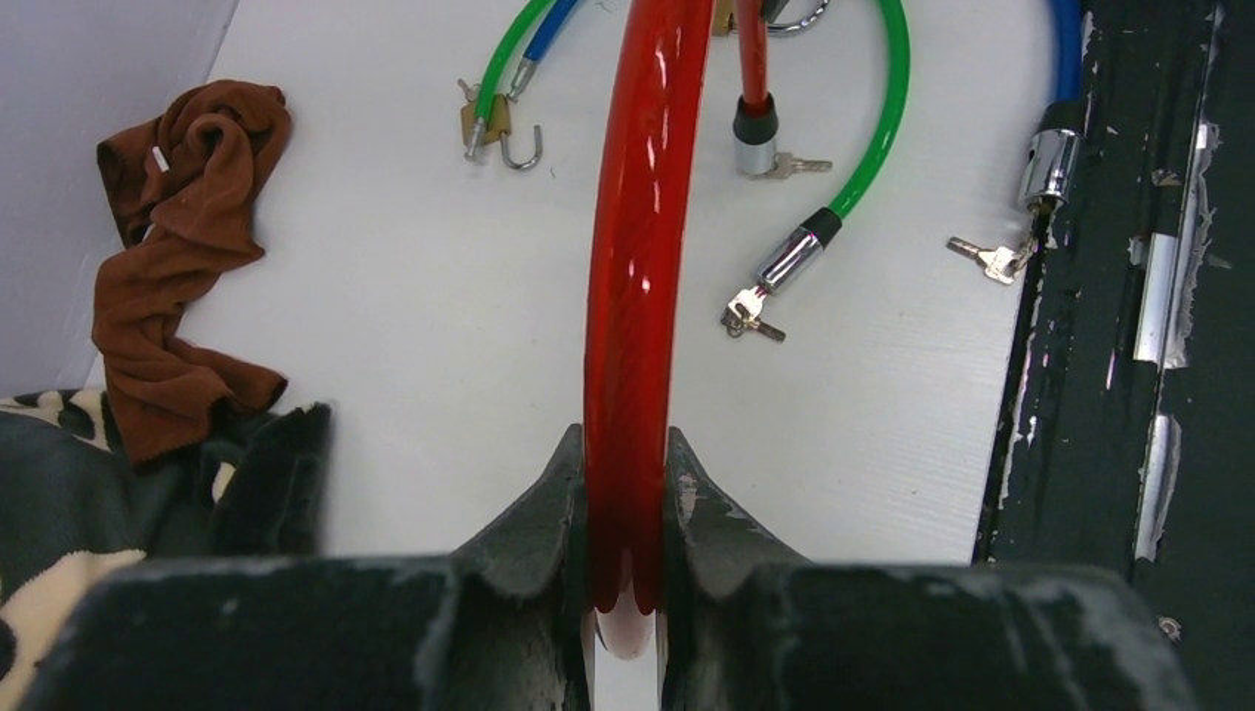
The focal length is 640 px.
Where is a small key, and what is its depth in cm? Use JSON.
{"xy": [999, 262], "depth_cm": 35.4}
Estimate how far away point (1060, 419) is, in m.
0.329
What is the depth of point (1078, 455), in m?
0.323
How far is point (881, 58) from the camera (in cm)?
40.3
